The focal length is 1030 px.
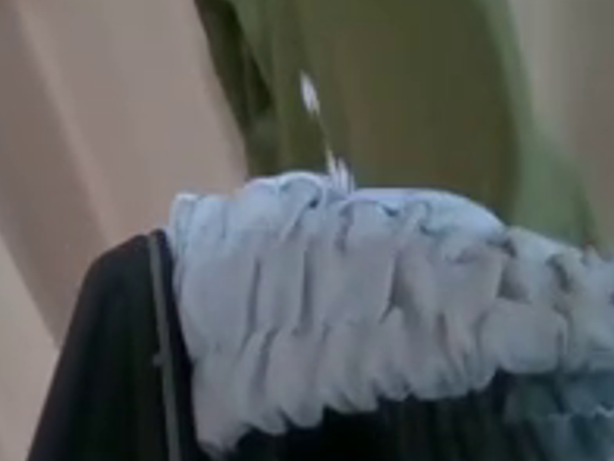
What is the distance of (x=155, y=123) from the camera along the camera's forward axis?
69.5 cm

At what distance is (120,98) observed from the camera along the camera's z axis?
0.674 m

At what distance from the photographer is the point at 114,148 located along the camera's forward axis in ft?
2.274

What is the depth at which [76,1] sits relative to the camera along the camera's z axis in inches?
24.59

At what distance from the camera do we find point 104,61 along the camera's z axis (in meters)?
0.655

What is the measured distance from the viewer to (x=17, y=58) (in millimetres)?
632
